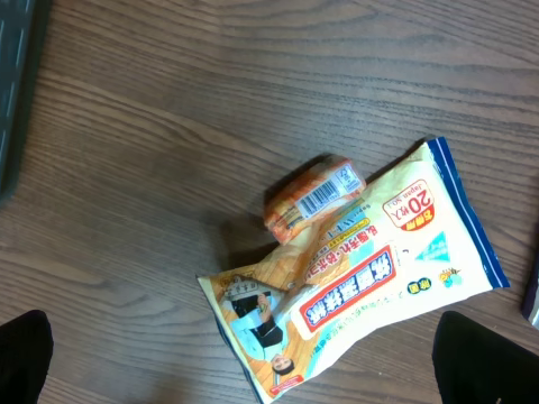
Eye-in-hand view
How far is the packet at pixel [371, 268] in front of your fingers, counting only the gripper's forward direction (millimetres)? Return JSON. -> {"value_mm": 157}
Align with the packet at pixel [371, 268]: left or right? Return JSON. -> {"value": "right"}
